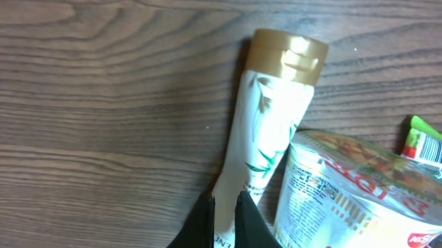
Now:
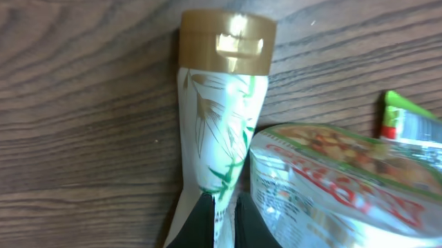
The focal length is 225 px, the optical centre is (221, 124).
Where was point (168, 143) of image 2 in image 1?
[217, 131]
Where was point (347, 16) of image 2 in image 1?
[386, 47]
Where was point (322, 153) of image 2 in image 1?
[348, 158]
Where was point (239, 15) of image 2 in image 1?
[303, 38]
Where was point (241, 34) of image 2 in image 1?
[303, 53]
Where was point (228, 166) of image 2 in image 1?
[274, 151]
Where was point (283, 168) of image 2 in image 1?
[317, 161]
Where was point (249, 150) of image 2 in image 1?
[290, 144]
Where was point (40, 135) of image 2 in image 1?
[117, 108]
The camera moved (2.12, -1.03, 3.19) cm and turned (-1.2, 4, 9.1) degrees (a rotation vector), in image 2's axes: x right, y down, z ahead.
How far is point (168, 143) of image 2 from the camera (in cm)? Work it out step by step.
Same point in image 1: (217, 131)
Lens distortion: small
With the camera's turn undone = (217, 131) rotated by (1.2, -4, -9.1) degrees = (202, 128)
Disparity in x = 202 - 168 = 34 px
Pixels from centre = 202 - 221 = -19 px
Depth = (focal length * move right - pixels from centre * move ahead) / disparity = (225 * 2.12 - (-19) * 3.19) / 34 = (477 - (-60.61)) / 34 = 537.61 / 34 = 15.8 cm
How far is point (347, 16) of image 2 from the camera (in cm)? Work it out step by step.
Same point in image 1: (386, 47)
Lens distortion: small
With the camera's turn undone = (386, 47) rotated by (1.2, -4, -9.1) degrees = (350, 22)
Disparity in y = 22 - 16 = 6 px, too small to triangulate
Depth ≈ 14.2 cm
